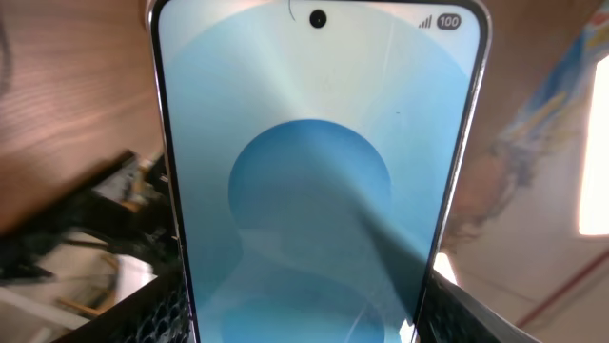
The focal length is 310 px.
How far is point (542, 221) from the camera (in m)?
2.14
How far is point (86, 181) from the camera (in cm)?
50.1
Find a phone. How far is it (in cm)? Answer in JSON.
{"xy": [318, 90], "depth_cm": 6.7}
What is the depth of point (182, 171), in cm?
7.3
